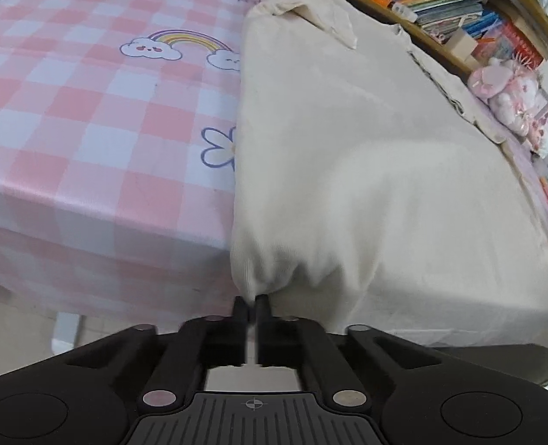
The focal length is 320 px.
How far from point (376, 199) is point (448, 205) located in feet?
0.306

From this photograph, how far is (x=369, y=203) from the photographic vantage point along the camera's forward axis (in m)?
0.178

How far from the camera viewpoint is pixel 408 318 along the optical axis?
173 millimetres

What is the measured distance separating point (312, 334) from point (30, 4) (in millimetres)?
309

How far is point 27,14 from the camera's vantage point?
0.157 meters

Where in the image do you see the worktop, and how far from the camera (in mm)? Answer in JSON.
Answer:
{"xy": [38, 108], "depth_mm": 123}

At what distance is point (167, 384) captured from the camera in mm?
63

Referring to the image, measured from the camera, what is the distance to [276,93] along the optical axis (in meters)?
0.209

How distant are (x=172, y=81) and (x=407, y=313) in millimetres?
192

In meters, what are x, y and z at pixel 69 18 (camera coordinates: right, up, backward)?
(-0.149, 0.154, -0.171)

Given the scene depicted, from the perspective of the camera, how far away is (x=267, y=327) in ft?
0.332

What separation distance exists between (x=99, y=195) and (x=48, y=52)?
121mm

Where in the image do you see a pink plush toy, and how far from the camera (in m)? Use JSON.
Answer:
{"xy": [511, 95], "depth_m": 0.594}

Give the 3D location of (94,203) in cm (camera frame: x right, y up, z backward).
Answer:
(-7.0, 0.8, -11.4)

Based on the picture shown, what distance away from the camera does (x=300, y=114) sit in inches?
8.12

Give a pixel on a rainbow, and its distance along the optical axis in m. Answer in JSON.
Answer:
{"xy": [189, 36], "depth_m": 0.211}

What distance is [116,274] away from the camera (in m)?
0.140

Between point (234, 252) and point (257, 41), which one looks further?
point (257, 41)

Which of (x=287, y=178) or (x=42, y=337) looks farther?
(x=42, y=337)

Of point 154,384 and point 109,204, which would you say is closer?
point 154,384
